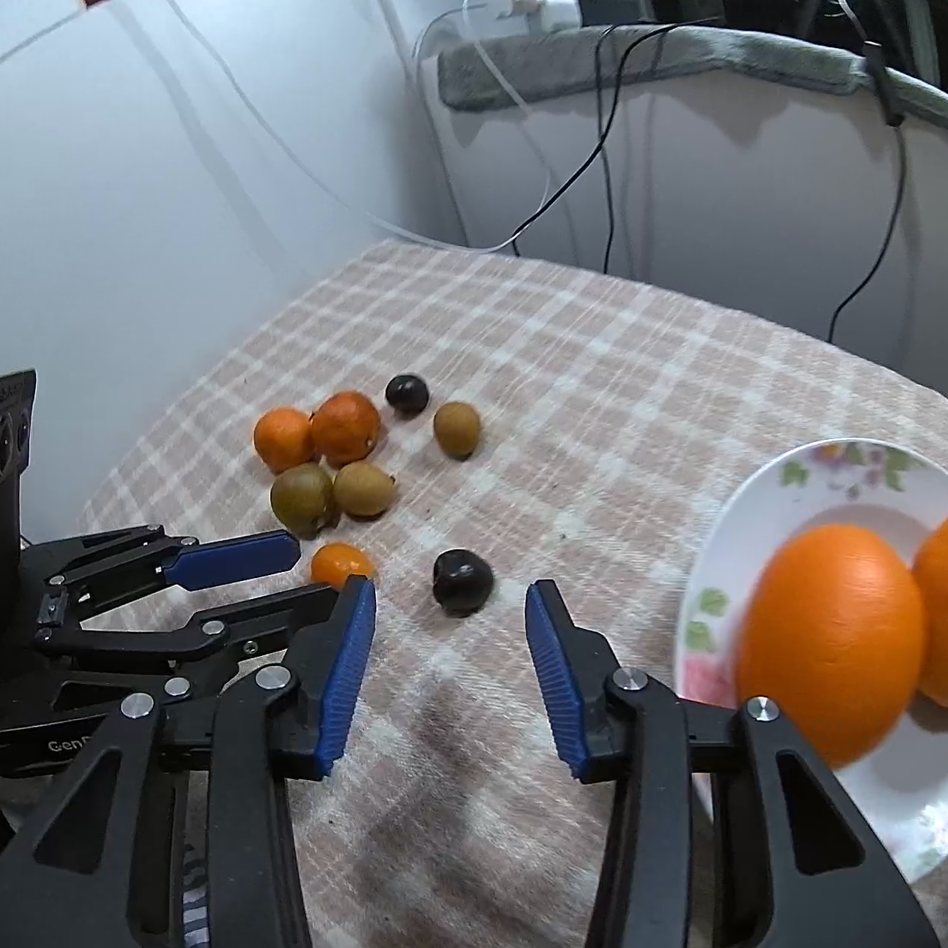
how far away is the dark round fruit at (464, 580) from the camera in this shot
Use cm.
approximately 17.3 cm

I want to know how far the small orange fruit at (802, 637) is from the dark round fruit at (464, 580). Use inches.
approximately 4.7 in

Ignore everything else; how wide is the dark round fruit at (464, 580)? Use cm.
approximately 2.3 cm

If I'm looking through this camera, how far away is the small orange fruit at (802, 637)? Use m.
approximately 0.087 m

